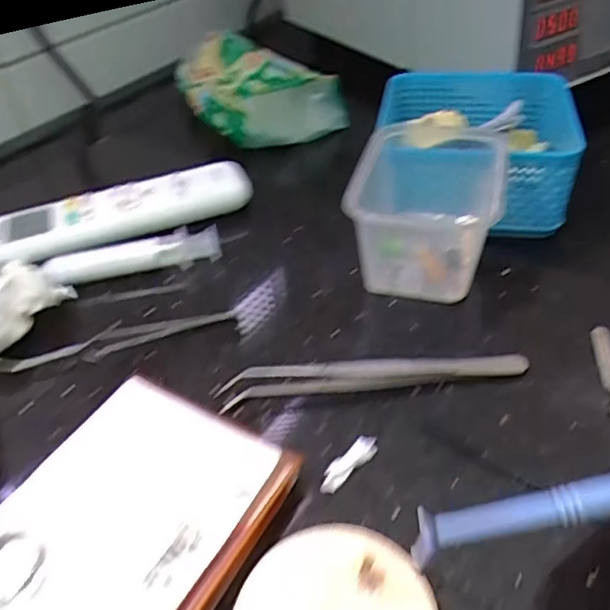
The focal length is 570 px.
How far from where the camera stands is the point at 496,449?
9.78 inches

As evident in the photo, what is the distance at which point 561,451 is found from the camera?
24.6cm

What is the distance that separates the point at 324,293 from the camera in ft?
1.082

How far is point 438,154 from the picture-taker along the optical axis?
0.366 meters

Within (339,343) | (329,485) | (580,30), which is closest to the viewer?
(329,485)

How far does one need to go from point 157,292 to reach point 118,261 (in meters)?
0.030

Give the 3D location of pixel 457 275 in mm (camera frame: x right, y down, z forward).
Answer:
(87, -17, 324)

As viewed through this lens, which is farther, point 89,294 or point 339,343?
point 89,294

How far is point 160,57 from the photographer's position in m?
0.855

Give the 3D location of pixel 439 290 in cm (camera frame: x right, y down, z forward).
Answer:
(7.6, -0.8, 32.1)

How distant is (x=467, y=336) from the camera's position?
29.9 cm

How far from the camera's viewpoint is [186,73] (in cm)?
62.5

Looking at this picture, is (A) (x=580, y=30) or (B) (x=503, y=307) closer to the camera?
(B) (x=503, y=307)

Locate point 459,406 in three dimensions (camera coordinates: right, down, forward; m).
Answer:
(0.072, 0.047, 0.266)

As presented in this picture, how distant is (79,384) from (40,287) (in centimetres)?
6.5

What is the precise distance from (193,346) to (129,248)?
88mm

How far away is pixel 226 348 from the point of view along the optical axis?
306mm

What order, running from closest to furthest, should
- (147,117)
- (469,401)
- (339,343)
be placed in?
(469,401) → (339,343) → (147,117)

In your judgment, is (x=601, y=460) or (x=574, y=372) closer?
(x=601, y=460)

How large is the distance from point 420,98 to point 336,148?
87 millimetres

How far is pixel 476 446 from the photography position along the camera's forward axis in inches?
9.85

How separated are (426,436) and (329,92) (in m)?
0.357

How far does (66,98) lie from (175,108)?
141 mm
